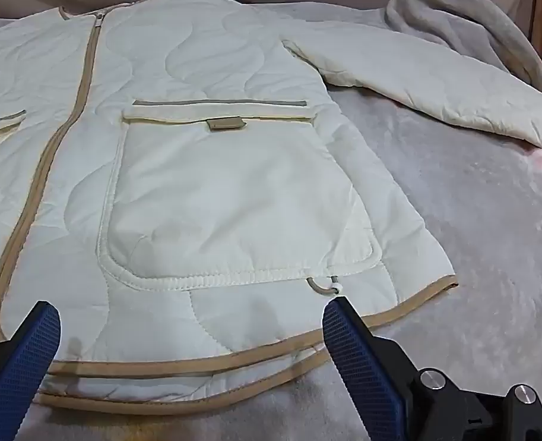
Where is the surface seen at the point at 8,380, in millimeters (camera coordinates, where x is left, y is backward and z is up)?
(59, -63, -39)

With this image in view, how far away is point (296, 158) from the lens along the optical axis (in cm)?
21.8

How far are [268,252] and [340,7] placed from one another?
0.576 m

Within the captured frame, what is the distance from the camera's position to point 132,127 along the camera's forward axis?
0.797ft

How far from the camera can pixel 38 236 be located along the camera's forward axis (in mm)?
160

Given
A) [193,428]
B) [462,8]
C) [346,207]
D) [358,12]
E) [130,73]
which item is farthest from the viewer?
[358,12]

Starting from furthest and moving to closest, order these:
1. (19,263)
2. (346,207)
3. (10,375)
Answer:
(346,207)
(19,263)
(10,375)

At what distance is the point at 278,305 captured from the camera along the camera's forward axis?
150mm

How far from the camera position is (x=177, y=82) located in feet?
0.975

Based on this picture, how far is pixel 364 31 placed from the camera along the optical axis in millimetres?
380

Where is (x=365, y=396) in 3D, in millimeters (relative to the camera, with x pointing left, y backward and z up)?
(-26, -86, -45)

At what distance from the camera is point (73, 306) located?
13.3 cm

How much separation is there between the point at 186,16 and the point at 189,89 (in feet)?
0.510

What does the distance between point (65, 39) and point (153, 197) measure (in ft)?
1.020

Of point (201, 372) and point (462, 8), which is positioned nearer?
point (201, 372)

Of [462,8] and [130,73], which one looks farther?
[462,8]

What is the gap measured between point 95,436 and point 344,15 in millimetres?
641

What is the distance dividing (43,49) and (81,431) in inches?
16.11

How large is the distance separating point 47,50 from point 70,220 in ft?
0.969

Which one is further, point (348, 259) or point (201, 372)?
point (348, 259)

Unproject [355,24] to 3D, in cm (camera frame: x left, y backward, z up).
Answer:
(-11.7, -40.4, 23.9)

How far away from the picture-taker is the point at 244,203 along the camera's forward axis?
186 mm

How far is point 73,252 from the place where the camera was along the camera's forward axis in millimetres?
156
